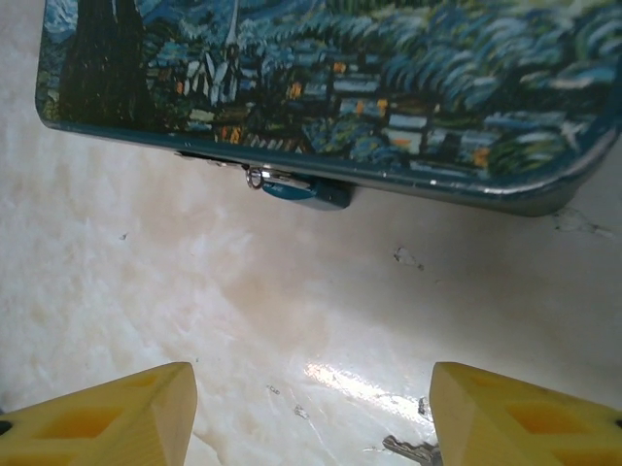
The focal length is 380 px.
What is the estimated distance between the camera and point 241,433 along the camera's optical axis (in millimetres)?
179

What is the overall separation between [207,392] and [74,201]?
0.174 meters

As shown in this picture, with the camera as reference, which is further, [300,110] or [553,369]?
[553,369]

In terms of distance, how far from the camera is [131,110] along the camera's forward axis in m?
0.105

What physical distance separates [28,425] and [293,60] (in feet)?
0.266

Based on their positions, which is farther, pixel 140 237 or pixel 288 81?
pixel 140 237

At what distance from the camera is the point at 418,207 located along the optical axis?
0.448 ft

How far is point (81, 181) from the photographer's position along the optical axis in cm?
26.5

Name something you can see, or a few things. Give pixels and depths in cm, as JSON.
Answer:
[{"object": "tiny blue-headed key", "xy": [295, 191], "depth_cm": 13.2}]

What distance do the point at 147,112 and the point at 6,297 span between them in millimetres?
331

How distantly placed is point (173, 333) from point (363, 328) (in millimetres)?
114

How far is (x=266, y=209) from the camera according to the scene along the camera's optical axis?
0.572 feet

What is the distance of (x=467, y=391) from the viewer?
0.074 m

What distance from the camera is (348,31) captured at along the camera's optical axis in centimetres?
6.9

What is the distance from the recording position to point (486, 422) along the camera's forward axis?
2.57 inches

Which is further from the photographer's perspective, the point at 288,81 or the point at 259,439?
the point at 259,439

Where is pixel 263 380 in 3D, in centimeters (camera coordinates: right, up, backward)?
(-2.1, -6.5, -17.3)

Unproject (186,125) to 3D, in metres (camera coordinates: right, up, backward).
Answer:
(-0.030, 0.027, -0.092)
